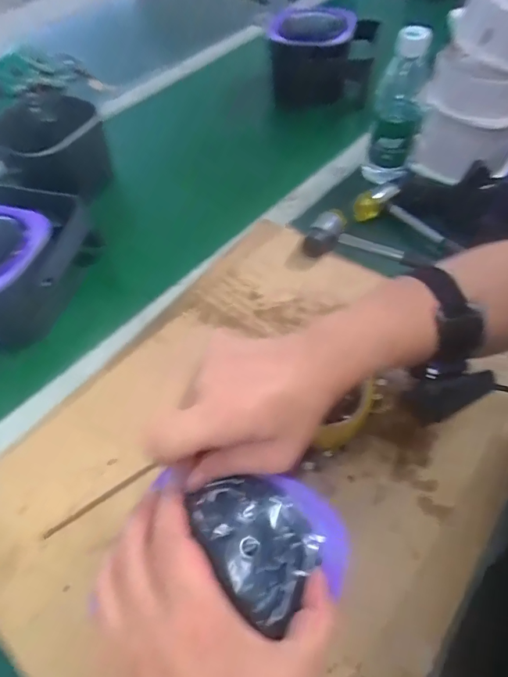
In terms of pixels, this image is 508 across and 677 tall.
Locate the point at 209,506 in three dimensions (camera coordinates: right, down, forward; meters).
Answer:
(-0.028, 0.106, 0.275)

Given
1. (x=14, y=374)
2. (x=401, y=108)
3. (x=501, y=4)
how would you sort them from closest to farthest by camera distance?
(x=501, y=4) → (x=401, y=108) → (x=14, y=374)

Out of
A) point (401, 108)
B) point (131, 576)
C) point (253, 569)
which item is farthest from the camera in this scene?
point (401, 108)

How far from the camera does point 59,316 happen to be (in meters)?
0.778

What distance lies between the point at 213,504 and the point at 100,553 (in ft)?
0.518

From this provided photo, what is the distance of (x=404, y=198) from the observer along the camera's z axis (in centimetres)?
57.2

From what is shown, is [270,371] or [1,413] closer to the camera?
[270,371]

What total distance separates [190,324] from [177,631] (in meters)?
0.319

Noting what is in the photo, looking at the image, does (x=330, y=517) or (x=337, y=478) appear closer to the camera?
(x=330, y=517)

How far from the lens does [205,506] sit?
275mm

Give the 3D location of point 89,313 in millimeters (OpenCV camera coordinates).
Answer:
(-299, -46, 792)

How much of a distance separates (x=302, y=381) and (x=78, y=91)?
0.872 metres

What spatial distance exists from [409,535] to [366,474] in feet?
0.190

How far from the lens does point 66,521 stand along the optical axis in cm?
37.8

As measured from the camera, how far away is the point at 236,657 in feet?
0.674

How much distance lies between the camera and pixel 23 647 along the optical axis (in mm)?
331

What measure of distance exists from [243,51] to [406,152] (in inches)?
17.62

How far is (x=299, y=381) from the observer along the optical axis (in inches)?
10.76

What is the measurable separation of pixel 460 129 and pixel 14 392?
0.856 m

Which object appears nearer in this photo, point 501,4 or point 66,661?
point 66,661

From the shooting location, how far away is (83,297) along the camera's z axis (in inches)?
30.07

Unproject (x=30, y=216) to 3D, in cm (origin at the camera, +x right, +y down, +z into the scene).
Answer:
(-25.3, -13.8, 49.3)

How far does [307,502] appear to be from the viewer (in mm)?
283
